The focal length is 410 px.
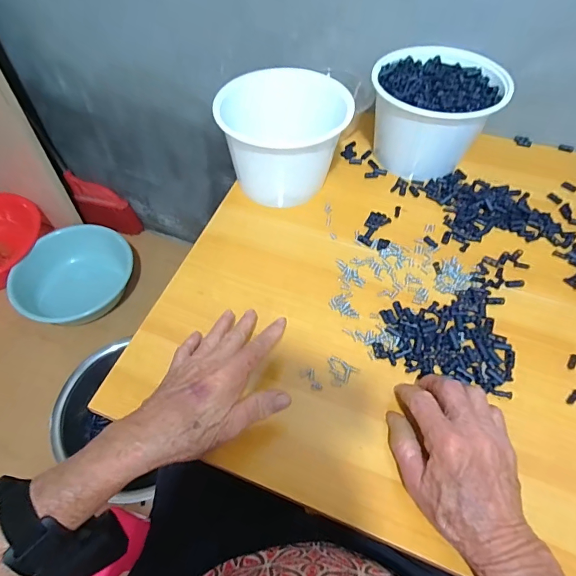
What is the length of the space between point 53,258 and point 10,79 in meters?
0.42

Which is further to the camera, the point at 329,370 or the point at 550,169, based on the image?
the point at 550,169

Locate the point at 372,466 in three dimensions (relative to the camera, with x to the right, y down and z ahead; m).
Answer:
(0.074, 0.158, 0.373)

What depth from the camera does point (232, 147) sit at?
512mm

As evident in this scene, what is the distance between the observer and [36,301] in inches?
38.89

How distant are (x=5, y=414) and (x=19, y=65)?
79.2 cm

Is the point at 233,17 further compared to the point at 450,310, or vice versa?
the point at 233,17

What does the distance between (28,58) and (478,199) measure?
3.122 ft

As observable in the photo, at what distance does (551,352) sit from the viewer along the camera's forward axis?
0.45 meters

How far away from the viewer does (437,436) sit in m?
0.33

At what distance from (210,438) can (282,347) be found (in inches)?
5.73

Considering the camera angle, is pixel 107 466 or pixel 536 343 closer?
pixel 107 466

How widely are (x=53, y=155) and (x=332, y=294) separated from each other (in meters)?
0.93

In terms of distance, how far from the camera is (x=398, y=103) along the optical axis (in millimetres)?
529

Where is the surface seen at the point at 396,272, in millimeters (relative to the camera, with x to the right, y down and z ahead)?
(125, -18, 500)

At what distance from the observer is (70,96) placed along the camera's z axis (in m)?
0.90

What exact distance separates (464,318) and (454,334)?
0.03m

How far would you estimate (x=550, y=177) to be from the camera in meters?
0.61

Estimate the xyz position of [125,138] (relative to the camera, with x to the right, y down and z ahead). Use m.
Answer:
(-0.378, -0.347, 0.928)

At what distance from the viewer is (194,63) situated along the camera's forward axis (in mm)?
726

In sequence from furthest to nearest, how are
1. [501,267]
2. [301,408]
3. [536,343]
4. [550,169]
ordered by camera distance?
[550,169]
[501,267]
[536,343]
[301,408]

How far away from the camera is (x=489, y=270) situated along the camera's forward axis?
504mm

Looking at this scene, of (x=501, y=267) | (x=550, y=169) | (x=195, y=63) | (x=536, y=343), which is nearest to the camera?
(x=536, y=343)
